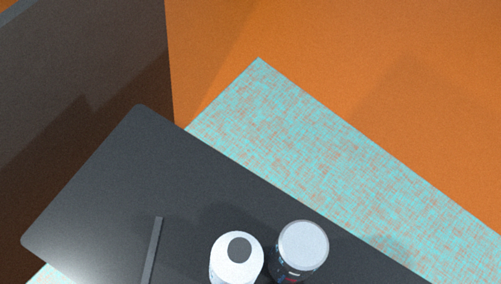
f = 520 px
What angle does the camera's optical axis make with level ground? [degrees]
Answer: 64
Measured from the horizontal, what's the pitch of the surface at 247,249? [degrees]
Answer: 0
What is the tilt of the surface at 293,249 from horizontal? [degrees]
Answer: 0
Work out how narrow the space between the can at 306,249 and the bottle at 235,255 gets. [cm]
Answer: 1.8
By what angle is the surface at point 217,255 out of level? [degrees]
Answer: 53
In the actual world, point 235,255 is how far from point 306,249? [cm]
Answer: 9.5
